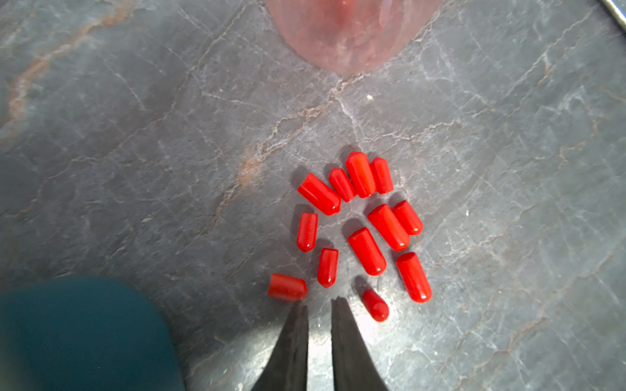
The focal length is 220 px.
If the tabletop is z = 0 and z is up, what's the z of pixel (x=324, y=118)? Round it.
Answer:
0 inches.
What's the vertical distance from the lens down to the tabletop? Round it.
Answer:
5 inches.
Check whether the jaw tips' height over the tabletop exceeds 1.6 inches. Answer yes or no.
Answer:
No.
